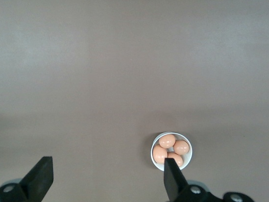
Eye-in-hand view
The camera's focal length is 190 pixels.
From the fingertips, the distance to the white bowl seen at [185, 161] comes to 0.443 m.
